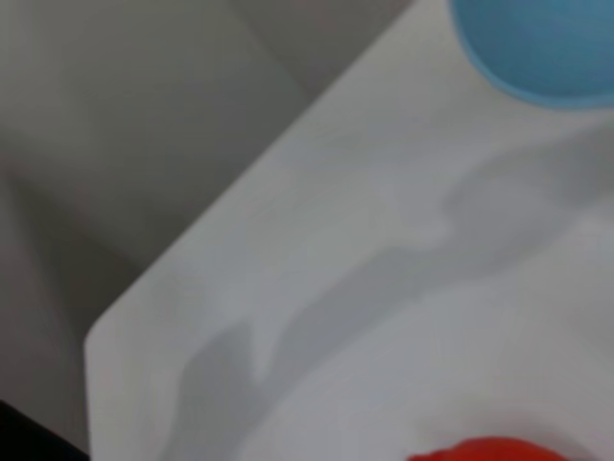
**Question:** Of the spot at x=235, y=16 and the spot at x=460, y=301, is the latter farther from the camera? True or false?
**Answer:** false

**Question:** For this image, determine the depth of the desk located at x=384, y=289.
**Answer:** ~0.423 meters

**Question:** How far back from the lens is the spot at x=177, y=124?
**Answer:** ~1.201 meters

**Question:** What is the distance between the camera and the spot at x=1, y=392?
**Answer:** ~1.263 meters

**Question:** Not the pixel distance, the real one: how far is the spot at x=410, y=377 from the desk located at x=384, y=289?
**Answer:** ~0.073 meters

